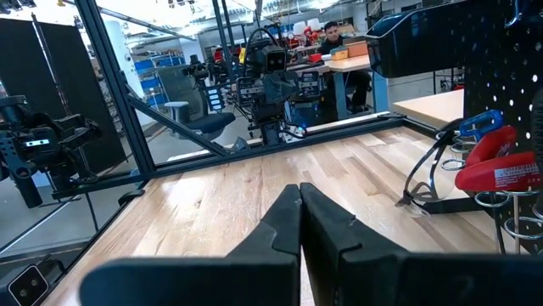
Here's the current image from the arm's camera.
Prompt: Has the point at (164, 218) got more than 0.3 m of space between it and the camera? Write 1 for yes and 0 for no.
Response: 1

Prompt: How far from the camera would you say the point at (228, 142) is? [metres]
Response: 0.792 m

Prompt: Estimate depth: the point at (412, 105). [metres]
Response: 0.738 m

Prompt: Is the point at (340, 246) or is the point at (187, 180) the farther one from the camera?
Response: the point at (187, 180)

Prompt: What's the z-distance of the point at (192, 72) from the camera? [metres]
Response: 2.448 m

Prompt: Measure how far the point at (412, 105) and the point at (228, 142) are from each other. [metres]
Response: 0.514 m

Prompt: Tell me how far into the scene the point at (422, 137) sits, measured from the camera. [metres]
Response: 0.591 m

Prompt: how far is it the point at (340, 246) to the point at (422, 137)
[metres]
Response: 0.616 m

